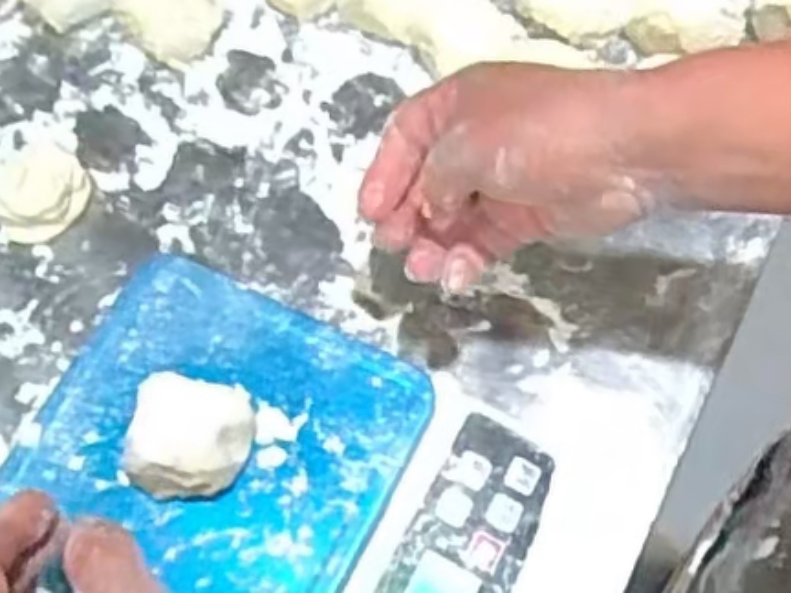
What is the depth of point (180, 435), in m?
0.427
